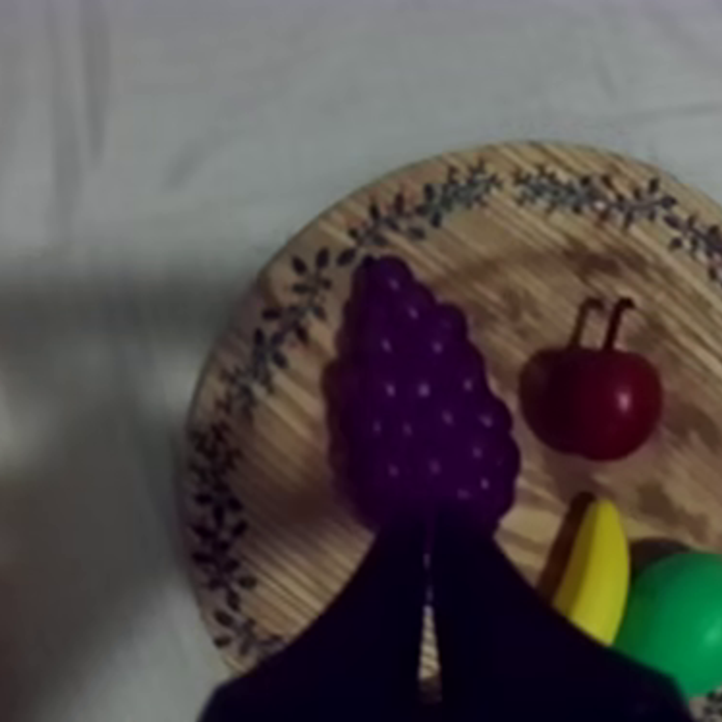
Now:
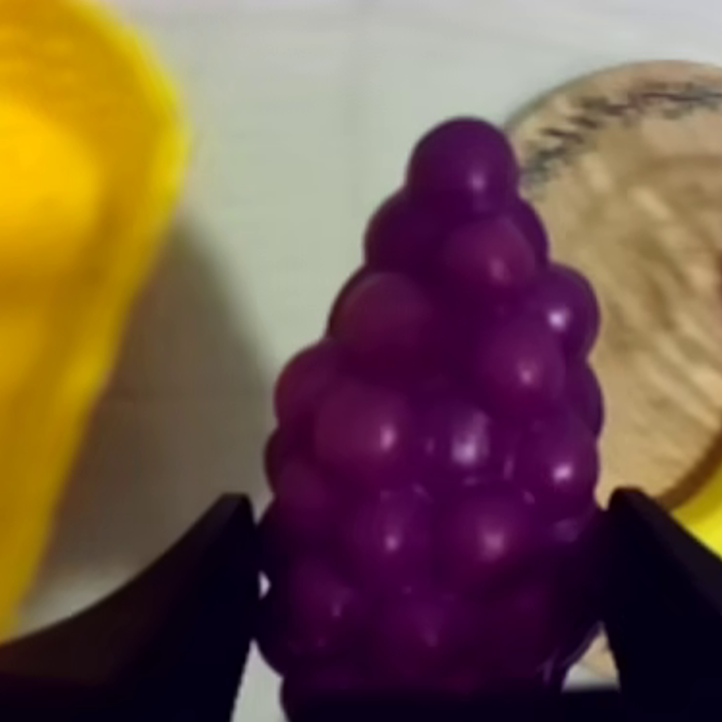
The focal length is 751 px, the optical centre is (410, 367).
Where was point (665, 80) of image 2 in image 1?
[404, 192]
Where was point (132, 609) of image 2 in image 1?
on the gripper
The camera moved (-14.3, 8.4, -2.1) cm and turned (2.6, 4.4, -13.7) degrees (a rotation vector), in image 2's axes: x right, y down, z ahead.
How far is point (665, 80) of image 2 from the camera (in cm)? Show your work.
Match in image 1: (404, 192)
Lens distortion: too large to triangulate
Estimated depth ≈ 35.1 cm
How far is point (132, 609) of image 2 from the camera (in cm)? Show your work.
Match in image 1: it moves with the camera, so can't triangulate
Estimated depth ≈ 8.8 cm
